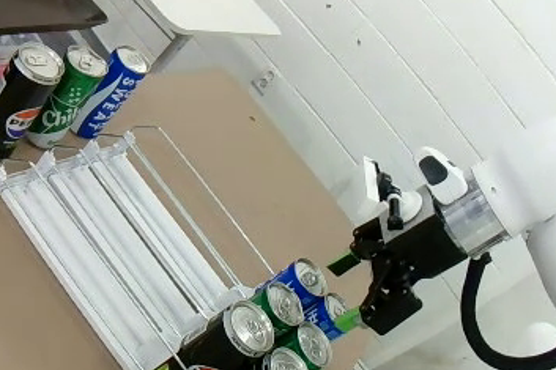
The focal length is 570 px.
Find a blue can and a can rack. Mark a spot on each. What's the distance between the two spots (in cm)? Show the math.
Blue can: pixel (303, 274), depth ≈ 63.7 cm
Can rack: pixel (126, 259), depth ≈ 66.2 cm
Gap across the image ≈ 20.3 cm
Depth gap = 66.2 - 63.7 = 2.5 cm
Total distance = √(gap across the image² + depth gap²) = √(20.3² + 2.5²) = 20.5 cm
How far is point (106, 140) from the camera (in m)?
0.767
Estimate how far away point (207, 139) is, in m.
0.947
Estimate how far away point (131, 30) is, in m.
2.382
